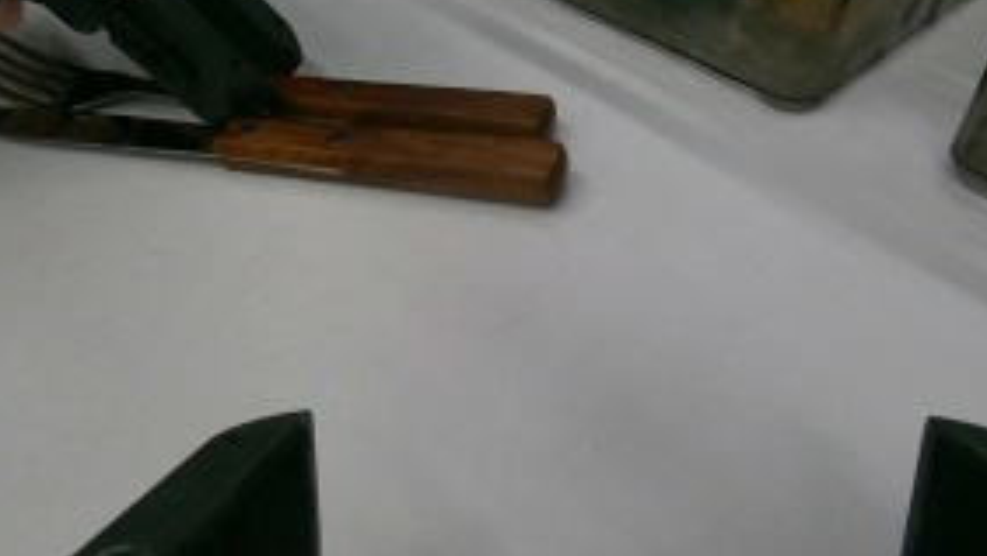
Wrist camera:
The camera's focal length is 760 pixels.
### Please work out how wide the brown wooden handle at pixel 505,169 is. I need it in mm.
16 millimeters.

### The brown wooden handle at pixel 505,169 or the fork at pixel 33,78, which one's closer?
The brown wooden handle.

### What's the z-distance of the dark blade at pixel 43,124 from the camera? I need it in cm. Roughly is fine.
23 centimeters.

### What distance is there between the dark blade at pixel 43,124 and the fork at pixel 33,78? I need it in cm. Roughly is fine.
4 centimeters.

